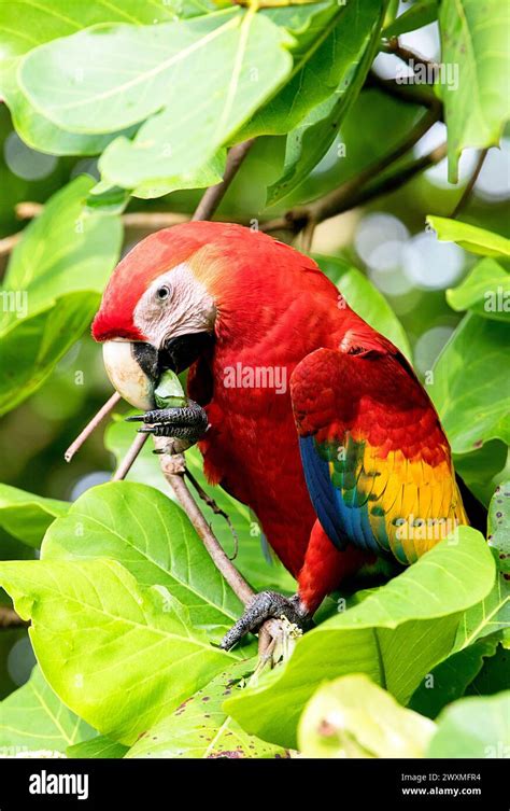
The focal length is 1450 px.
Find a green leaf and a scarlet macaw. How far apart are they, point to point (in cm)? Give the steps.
Green leaf: pixel (376, 637), depth ≈ 99.9 cm
Scarlet macaw: pixel (299, 432), depth ≈ 129.9 cm
Gap across the image ≈ 14.2 cm
Depth gap = 129.9 - 99.9 = 30.0 cm
Distance = √(gap across the image² + depth gap²) = √(14.2² + 30.0²) = 33.2 cm
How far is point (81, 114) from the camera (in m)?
0.974
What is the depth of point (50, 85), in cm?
98.3
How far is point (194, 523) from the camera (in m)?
1.260
